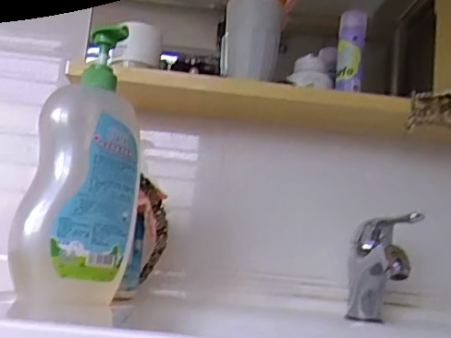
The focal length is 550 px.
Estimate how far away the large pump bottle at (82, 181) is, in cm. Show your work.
Edges: (102, 28), (62, 304)
Actual size ≈ 27.0 cm
Apparent size = √((102 - 62)² + (304 - 28)²) = 279 px
Distance = focal length × actual size / apparent size = 550 × 27.0 / 279 = 53.2 cm
